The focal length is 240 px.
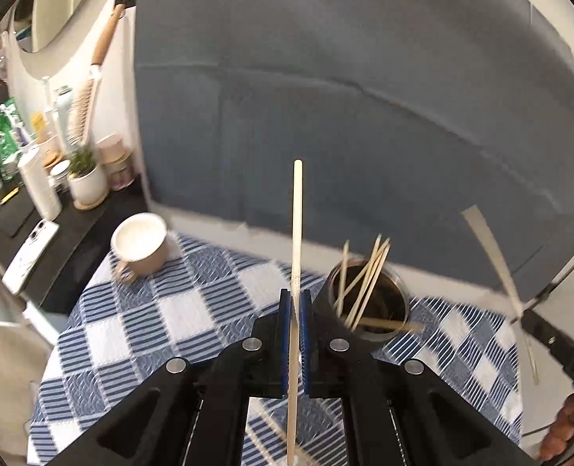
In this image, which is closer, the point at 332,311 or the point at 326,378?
the point at 326,378

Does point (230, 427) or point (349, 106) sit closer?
point (230, 427)

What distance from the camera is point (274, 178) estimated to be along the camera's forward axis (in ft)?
1.32

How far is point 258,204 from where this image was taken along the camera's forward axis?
44.9 cm

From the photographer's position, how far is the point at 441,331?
399mm

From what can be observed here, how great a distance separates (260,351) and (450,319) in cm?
52.4

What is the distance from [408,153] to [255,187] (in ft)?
0.86

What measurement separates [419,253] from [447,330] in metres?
0.18

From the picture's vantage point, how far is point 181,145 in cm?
38.8

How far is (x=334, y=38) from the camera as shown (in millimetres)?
230

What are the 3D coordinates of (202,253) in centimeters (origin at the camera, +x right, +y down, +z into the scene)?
(-15.8, 3.7, 43.3)

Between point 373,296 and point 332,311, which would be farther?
point 373,296

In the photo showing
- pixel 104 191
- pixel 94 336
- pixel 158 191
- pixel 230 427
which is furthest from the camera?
pixel 158 191

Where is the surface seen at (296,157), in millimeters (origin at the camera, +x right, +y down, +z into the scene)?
(15, -118, 367)

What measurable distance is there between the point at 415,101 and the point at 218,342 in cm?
44.5

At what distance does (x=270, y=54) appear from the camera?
26.0 cm

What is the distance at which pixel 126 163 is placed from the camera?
0.40 m

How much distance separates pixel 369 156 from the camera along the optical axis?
339 millimetres

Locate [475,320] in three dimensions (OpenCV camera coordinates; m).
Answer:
(0.439, 0.203, 0.414)

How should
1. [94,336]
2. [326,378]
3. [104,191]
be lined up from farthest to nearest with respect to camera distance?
[104,191], [94,336], [326,378]

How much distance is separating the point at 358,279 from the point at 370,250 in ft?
0.71

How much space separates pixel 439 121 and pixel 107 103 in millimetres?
590

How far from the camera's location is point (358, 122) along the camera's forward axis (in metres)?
0.30
